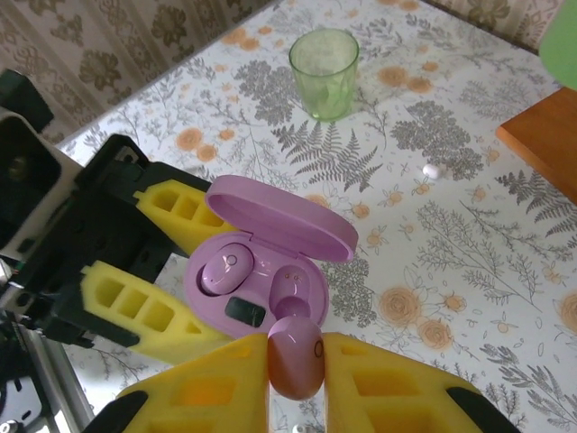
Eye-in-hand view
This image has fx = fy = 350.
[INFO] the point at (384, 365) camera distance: 7.2 cm
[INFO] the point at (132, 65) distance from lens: 61.4 cm
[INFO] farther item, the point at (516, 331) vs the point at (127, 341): the point at (516, 331)
